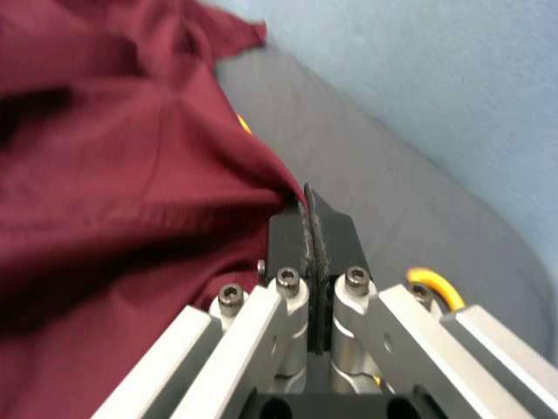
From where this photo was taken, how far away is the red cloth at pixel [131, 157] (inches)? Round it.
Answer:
9 inches
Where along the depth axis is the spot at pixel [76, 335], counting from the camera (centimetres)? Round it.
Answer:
17 centimetres
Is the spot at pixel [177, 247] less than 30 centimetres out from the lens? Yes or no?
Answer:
yes
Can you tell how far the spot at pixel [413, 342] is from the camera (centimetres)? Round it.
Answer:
7 centimetres
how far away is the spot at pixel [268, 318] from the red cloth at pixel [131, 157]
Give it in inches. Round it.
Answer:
7 inches
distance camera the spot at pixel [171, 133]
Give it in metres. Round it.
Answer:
0.23 metres
